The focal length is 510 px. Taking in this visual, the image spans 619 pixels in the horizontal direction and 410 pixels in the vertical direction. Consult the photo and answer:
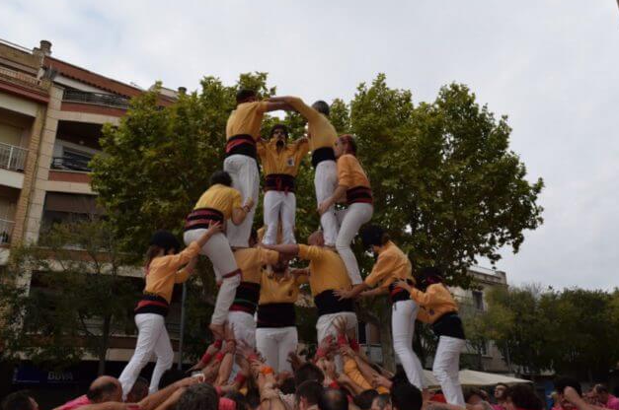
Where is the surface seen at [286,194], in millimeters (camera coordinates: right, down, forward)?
(-412, -190, 9385)

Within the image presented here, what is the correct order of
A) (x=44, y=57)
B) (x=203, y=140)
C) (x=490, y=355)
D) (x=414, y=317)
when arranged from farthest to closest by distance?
(x=490, y=355) → (x=44, y=57) → (x=203, y=140) → (x=414, y=317)

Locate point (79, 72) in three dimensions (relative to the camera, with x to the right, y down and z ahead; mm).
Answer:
(-13882, -8022, 31305)

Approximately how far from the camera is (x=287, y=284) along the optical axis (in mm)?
8754

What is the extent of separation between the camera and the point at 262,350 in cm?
835

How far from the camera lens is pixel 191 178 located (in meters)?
18.6

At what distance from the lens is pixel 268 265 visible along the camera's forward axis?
28.1 ft

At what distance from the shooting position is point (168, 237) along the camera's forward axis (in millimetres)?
7926

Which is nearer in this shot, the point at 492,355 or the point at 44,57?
the point at 44,57

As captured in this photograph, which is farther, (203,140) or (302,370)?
(203,140)

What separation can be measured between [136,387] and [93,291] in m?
17.1

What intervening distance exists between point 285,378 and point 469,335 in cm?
3732

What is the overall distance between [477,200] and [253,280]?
45.1ft

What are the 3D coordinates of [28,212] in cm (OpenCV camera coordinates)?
(-1436, 38, 2653)

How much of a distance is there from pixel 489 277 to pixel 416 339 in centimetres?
3060

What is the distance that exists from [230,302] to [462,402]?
3.79 metres

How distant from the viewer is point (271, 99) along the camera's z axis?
30.4ft

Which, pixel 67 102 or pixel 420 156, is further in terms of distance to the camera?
pixel 67 102

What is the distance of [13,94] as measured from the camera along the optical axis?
26884 millimetres

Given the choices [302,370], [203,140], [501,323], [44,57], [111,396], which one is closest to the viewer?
[111,396]

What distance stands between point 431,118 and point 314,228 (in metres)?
6.19

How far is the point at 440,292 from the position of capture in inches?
314

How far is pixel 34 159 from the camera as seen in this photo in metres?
27.2
